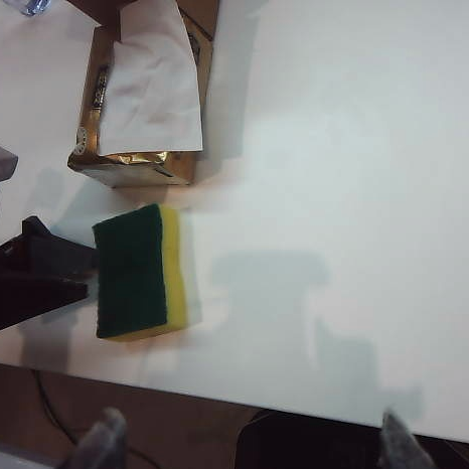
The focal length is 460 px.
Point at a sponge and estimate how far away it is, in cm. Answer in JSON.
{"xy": [142, 296], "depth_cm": 37.1}
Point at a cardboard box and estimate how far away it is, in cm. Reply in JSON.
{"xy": [168, 166], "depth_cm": 37.3}
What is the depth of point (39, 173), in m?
0.498
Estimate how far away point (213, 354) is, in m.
0.367
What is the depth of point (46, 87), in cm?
52.2
